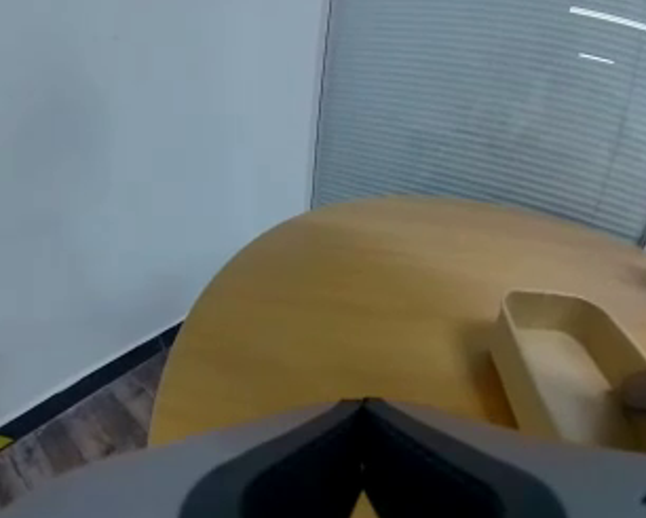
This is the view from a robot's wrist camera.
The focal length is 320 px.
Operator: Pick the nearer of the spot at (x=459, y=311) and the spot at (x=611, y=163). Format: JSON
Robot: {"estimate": "spot at (x=459, y=311)"}
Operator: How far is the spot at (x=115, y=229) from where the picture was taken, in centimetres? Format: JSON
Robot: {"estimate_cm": 80.9}
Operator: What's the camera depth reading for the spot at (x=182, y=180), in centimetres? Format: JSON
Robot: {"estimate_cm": 91.4}
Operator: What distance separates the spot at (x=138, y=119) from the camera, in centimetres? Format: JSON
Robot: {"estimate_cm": 73.8}
